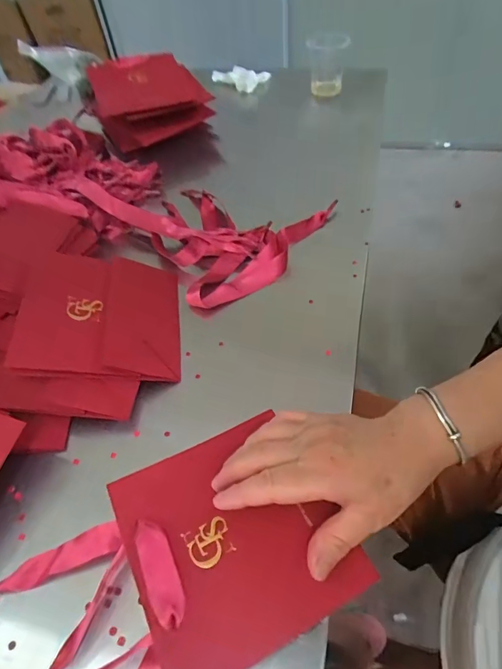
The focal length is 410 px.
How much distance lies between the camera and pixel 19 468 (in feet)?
1.078

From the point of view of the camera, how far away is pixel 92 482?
33.8cm

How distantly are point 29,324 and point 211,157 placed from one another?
486mm

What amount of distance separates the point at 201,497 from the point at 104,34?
92.63 inches

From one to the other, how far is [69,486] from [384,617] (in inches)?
33.78

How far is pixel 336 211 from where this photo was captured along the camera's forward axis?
51.6 cm

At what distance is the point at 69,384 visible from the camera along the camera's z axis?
338mm

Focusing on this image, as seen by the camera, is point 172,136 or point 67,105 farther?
point 67,105

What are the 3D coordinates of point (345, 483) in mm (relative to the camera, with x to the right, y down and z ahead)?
(60, 95, 260)

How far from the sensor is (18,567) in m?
0.285

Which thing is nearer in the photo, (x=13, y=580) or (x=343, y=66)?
(x=13, y=580)

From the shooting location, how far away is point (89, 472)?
0.342 m

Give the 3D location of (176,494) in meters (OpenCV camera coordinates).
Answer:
(-0.054, 0.116, 0.296)

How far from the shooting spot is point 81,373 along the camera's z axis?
1.120ft

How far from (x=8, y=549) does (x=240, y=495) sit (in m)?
0.177

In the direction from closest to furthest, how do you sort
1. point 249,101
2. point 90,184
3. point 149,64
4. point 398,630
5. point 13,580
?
point 13,580, point 90,184, point 149,64, point 249,101, point 398,630

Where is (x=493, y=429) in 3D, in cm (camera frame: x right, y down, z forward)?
(16.2, 6.3, 27.2)

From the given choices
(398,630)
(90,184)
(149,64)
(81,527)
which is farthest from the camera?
(398,630)

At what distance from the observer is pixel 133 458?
0.355 meters

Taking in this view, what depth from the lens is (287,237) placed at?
466 mm

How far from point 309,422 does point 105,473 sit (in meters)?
0.178

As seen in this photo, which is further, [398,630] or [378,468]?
[398,630]

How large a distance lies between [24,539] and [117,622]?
9.5 cm
